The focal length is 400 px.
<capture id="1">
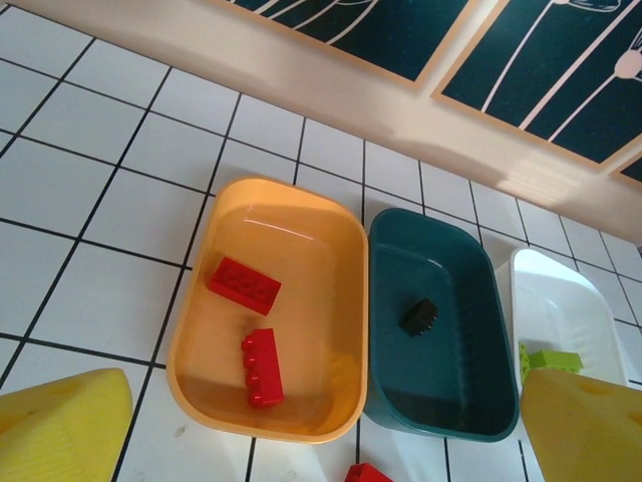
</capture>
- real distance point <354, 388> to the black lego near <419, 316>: 132 mm
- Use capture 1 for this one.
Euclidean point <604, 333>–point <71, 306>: 612 mm
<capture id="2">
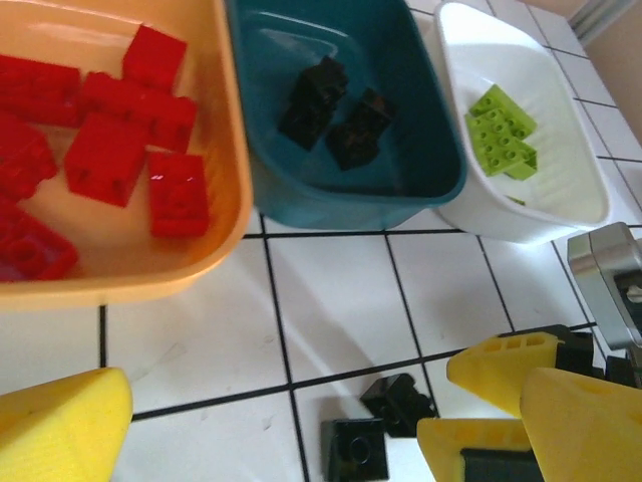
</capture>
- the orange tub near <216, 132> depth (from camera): 248 mm
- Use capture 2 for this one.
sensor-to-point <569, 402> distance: 77 mm
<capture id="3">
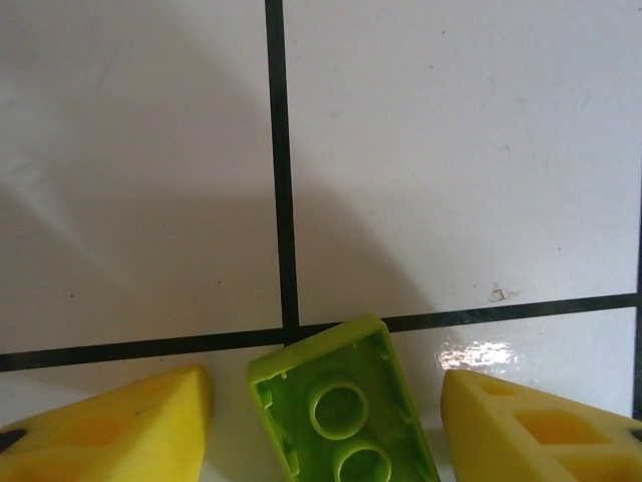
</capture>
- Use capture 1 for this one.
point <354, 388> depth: 340 mm
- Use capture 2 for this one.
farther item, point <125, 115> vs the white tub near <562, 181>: the white tub near <562, 181>
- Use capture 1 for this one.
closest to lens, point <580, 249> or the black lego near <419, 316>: the black lego near <419, 316>
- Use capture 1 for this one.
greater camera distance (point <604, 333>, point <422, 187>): point <422, 187>
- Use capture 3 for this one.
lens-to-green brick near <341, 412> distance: 91 mm
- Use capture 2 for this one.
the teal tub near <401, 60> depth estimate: 348 mm
